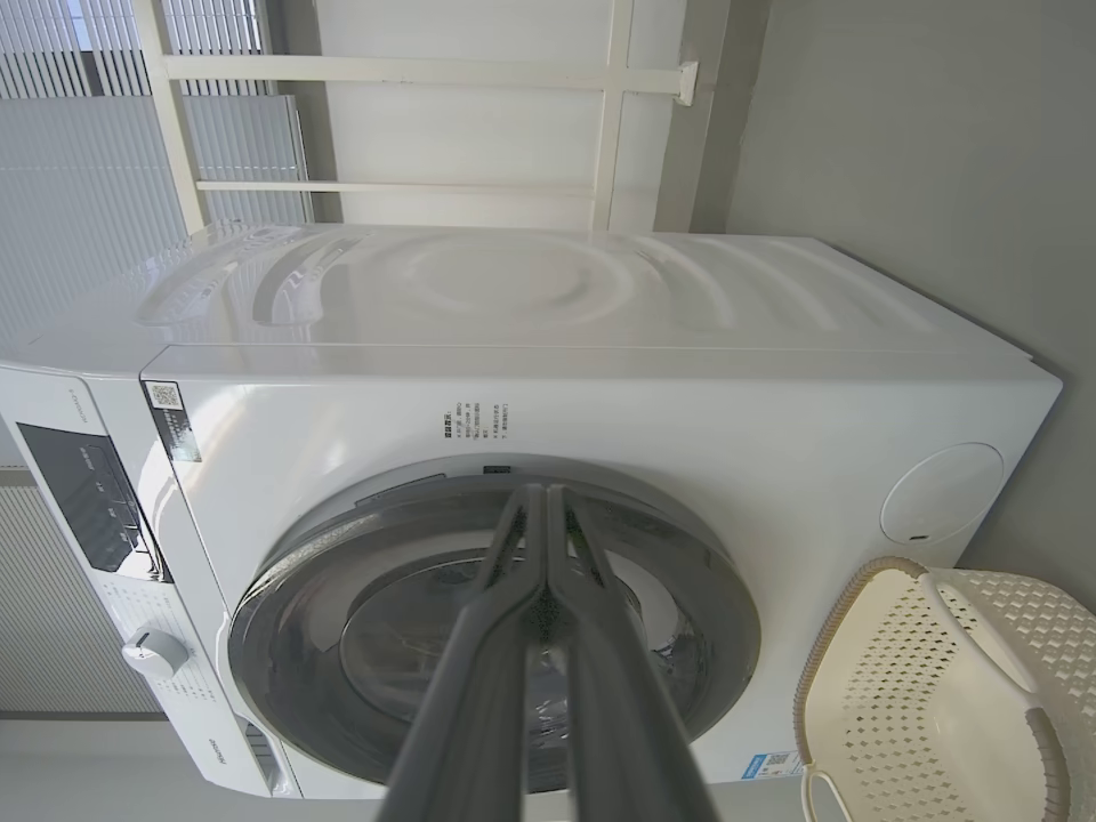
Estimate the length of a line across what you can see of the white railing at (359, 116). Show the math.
Actual span ≈ 79.4 cm
Endpoints: (158, 116), (620, 116)
Span in the image = 620 - 158 = 462 px
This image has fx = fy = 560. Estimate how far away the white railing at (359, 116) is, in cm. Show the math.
Distance = focal length · actual span / span in the image = 560 · 79.4 / 462 = 96.2 cm
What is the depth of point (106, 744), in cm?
168.3
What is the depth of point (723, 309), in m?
0.48
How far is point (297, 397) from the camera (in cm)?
37.4
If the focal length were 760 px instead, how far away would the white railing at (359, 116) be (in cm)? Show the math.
Distance = focal length · actual span / span in the image = 760 · 79.4 / 462 = 130.6 cm
